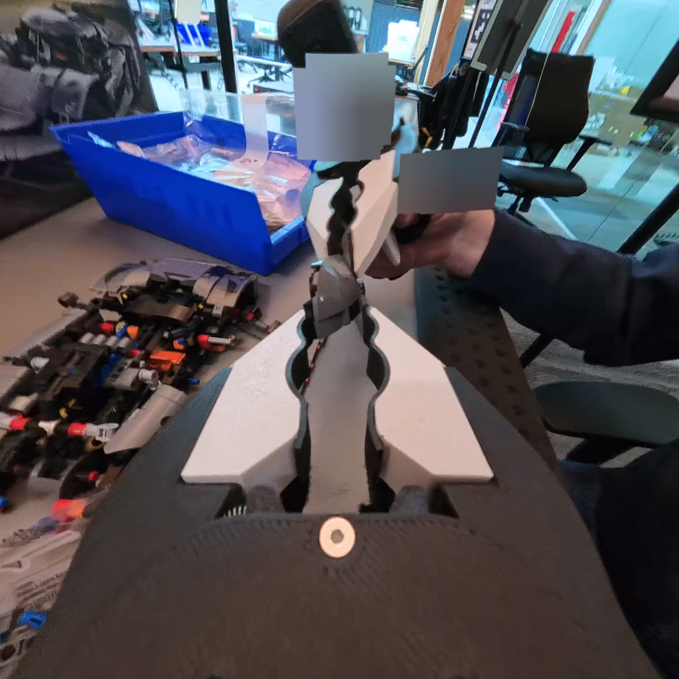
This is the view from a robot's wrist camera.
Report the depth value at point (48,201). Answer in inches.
From where the picture was taken, point (48,201) is about 15.0 in away.
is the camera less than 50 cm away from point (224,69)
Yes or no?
no
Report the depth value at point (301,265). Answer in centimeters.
Point (301,265) lies at roughly 37.8 cm from the camera.
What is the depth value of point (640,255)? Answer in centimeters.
Along the camera's viewing axis, point (640,255) is 146.8 cm out.
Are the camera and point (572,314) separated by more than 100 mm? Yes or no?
yes
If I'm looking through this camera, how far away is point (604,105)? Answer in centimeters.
In this image, the depth of point (604,105) is roughly 271.1 cm.
